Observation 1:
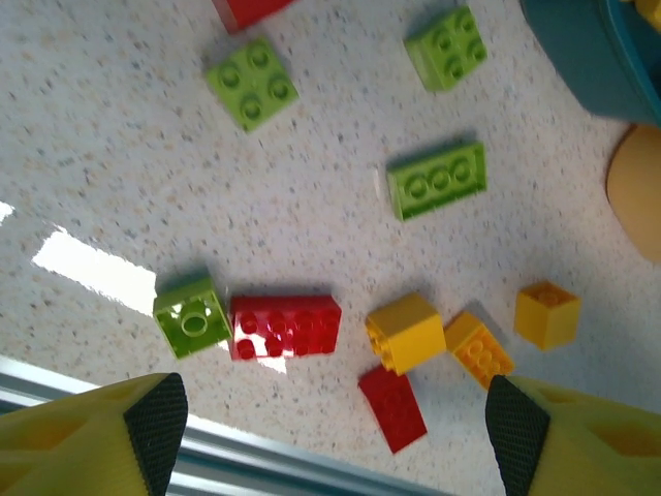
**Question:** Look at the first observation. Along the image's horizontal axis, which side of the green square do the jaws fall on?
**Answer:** right

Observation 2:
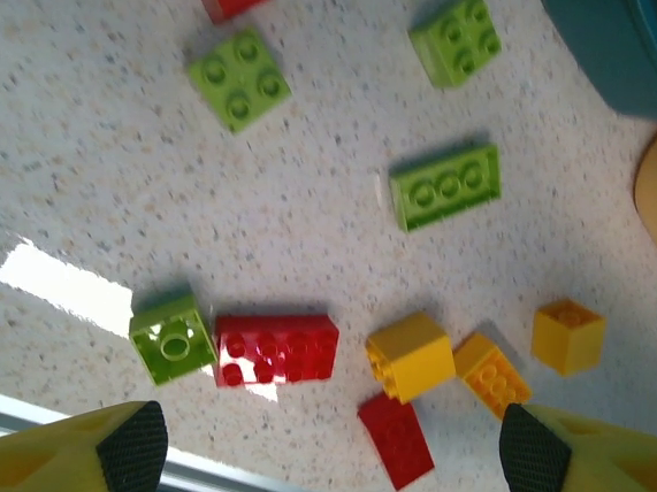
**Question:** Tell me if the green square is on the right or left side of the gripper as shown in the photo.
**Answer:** left

